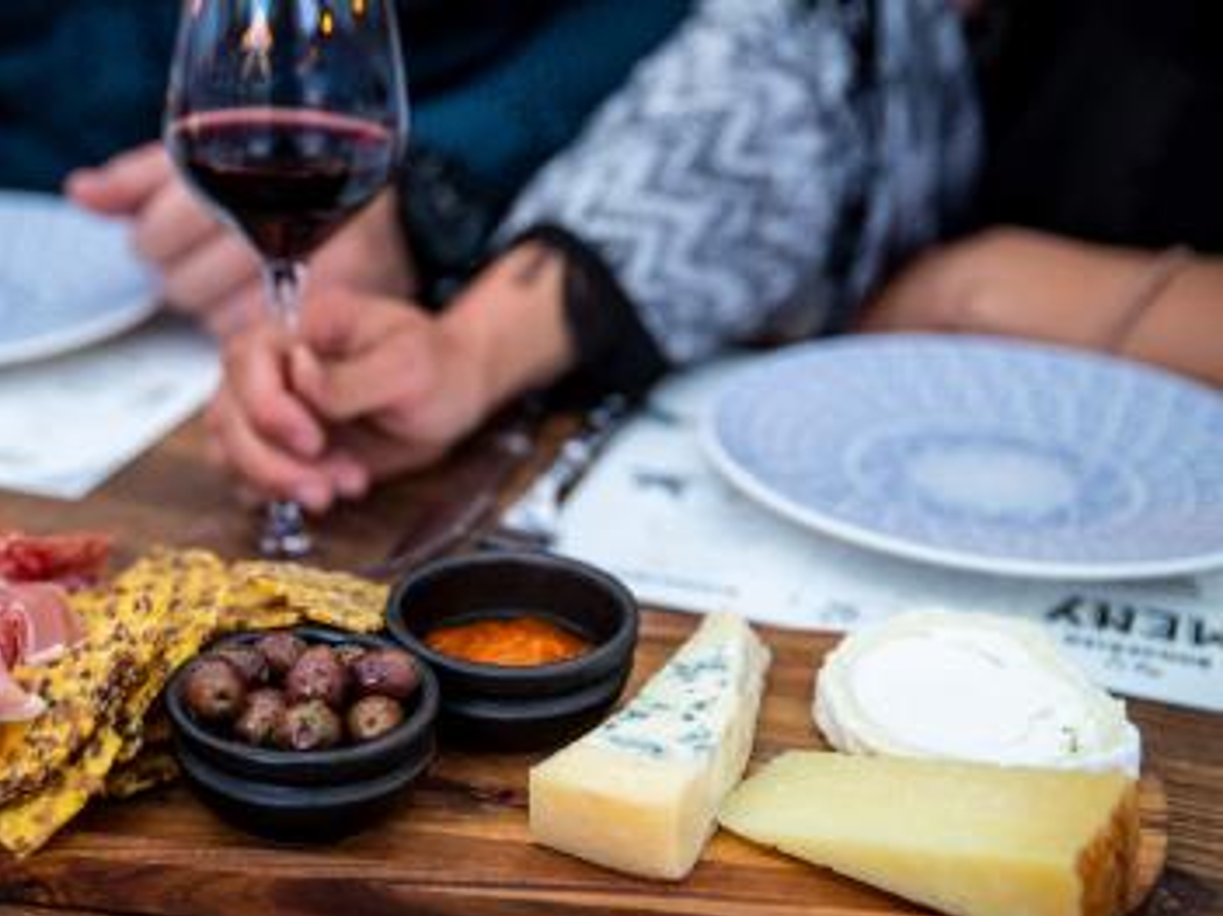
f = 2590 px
the hard cheese wedge @ [959, 837] length:
118 mm.
the soft cheese with spread @ [970, 698] overall length:
99 mm.
depth to the hard cheese wedge @ [959, 837]:
735 mm.
